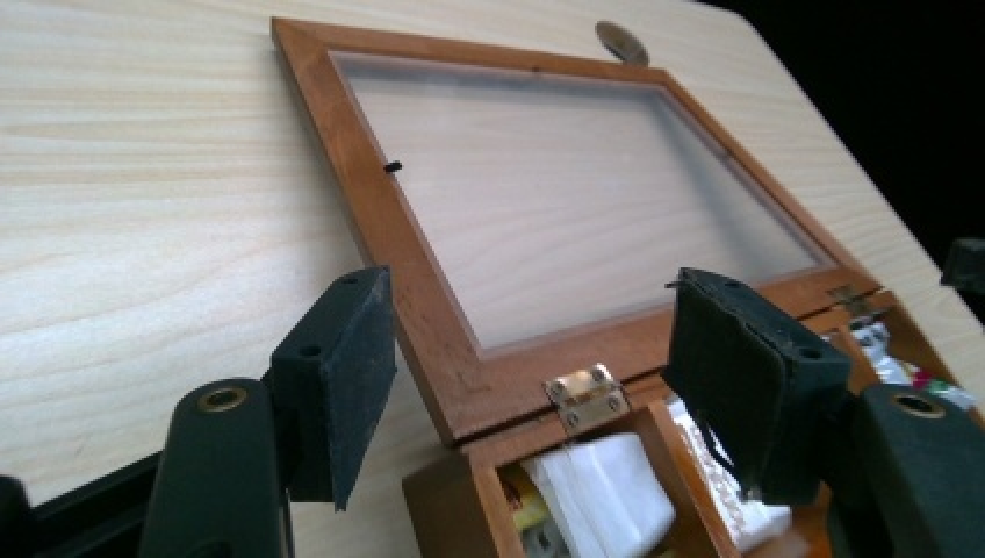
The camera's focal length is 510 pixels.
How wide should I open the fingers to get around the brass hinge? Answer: 1.5 centimetres or so.
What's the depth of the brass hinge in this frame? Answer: Close to 14.5 centimetres.
